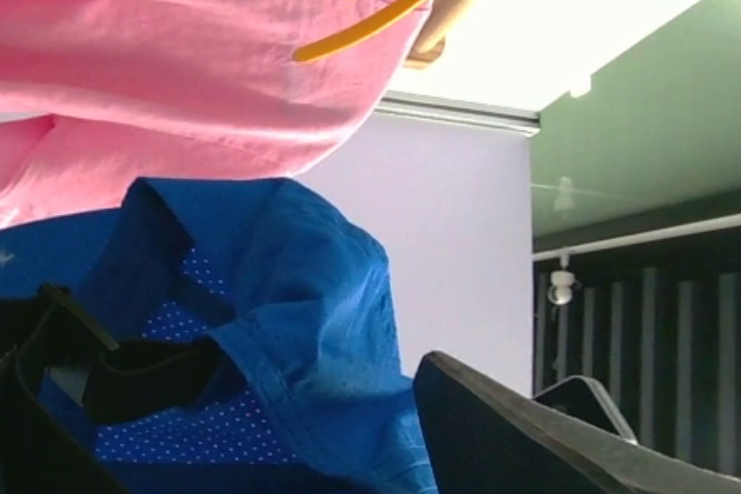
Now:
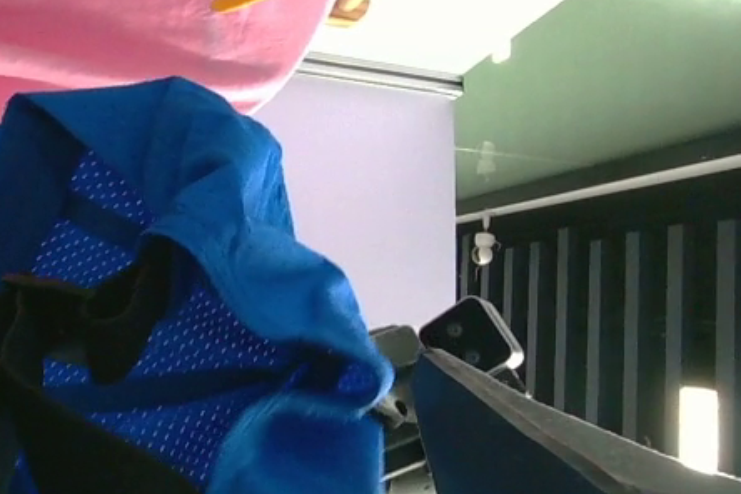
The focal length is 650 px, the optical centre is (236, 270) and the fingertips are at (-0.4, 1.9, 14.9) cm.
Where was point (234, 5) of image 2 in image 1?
[315, 56]
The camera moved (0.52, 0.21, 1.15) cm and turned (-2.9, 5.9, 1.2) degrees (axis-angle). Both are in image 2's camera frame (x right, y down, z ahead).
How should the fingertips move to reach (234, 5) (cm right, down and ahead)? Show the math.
Match in image 1: (315, 56)
Lens distortion: small
Corrected for the turn = (315, 56) rotated by (2.9, -5.9, -1.2) degrees = (244, 20)
Parallax in y = 20 - 5 = 15 px
Pixels from centre = 20 - 270 = -250 px
Depth = (focal length * move down - pixels from centre * move ahead) / parallax = (650 * 0.21 - (-250) * 1.15) / 15 = (136.5 - (-287.5)) / 15 = 424 / 15 = 28.3 cm
Right of the camera = (x - centre x) * depth / focal length = (234 - 236) * 28.3 / 650 = -0.1 cm
Down from the camera = (y - centre y) * depth / focal length = (5 - 270) * 28.3 / 650 = -11.5 cm
From the fingertips = (right, down, depth) - fingertips = (-0.1, -11.5, 28.3) - (-0.4, 1.9, 14.9) = (0.3, -13.4, 13.4) cm
If I closed now, would that point be between the fingertips? no
